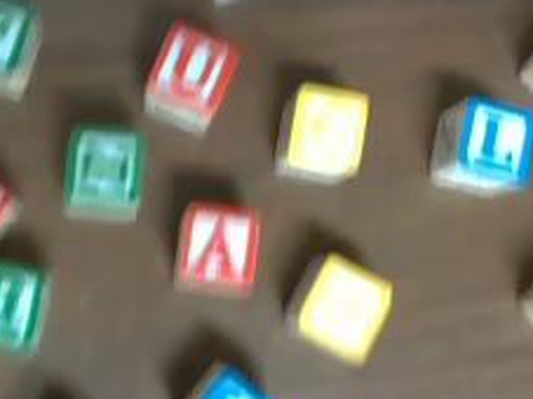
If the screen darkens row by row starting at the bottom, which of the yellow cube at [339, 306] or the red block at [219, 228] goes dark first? The yellow cube.
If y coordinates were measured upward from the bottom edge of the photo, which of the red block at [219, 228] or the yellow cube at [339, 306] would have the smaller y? The yellow cube.
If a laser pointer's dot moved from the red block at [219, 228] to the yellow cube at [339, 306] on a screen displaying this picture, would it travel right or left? Right.
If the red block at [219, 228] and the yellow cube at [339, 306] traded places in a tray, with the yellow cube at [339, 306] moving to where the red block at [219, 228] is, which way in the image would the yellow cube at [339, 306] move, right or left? Left.
